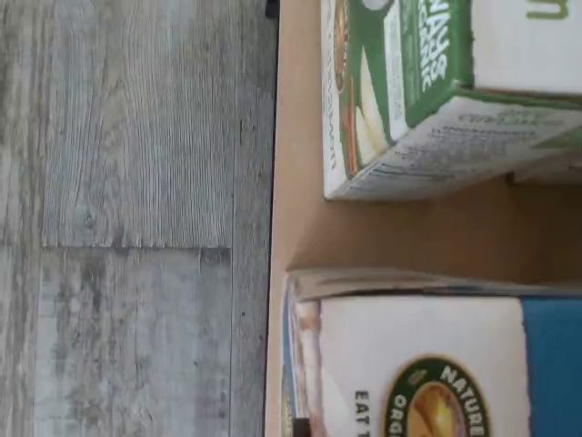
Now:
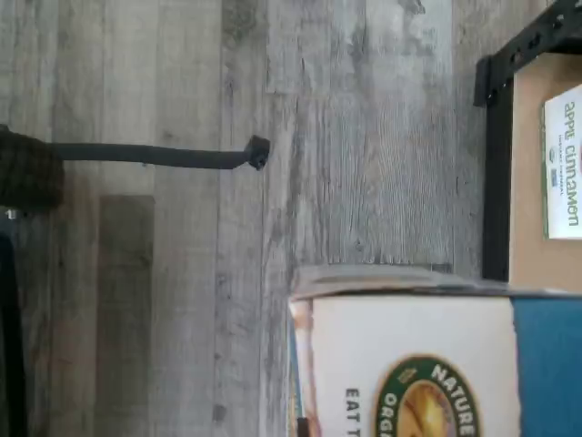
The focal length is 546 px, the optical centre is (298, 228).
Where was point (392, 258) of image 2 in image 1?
[140, 238]
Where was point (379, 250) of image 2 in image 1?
[121, 228]
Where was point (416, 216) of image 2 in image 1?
[178, 176]
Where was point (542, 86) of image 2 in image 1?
out of view
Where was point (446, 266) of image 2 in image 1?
[222, 250]
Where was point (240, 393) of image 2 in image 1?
out of view
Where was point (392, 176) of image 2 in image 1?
[144, 117]
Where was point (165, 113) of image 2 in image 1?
out of view
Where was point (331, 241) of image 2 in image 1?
[47, 213]
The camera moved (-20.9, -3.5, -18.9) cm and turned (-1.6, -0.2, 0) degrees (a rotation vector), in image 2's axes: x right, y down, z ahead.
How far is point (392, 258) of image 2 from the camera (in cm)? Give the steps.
In image 1: (140, 238)
Lens distortion: small
Corrected for the turn = (140, 238) rotated by (1.6, 0.2, 0) degrees = (142, 223)
Shift in x = 142 − 392 = -250 px
Pixels from centre = 142 − 298 = -156 px
Depth = (focal length × move right − pixels from centre × move ahead) / shift = (546 × (-20.9) − (-156) × (-18.9)) / (-250) = (-11411.4 − 2948.4) / (-250) = -14359.8 / (-250) = 57.4 cm
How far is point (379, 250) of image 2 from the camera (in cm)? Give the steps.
In image 1: (121, 228)
Lens distortion: small
Corrected for the turn = (121, 228) rotated by (1.6, 0.2, 0) degrees = (123, 213)
Shift in x = 123 − 379 = -256 px
Pixels from centre = 123 − 298 = -175 px
Depth = (focal length × move right − pixels from centre × move ahead) / shift = (546 × (-20.9) − (-175) × (-18.9)) / (-256) = (-11411.4 − 3307.5) / (-256) = -14718.9 / (-256) = 57.5 cm
